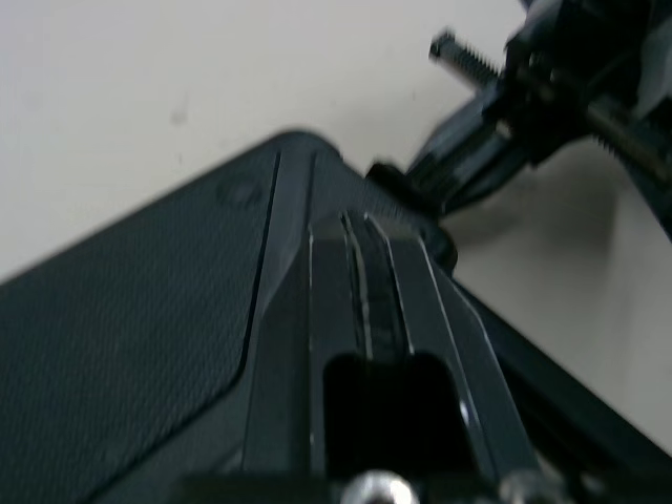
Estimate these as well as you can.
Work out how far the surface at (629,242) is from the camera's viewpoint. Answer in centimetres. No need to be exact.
21 centimetres
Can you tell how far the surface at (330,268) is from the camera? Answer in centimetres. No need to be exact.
7 centimetres
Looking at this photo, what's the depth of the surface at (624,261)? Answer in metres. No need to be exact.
0.20 metres
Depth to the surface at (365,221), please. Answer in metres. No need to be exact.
0.08 metres
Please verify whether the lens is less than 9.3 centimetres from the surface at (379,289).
yes
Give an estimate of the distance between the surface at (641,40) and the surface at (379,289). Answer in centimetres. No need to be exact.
15 centimetres
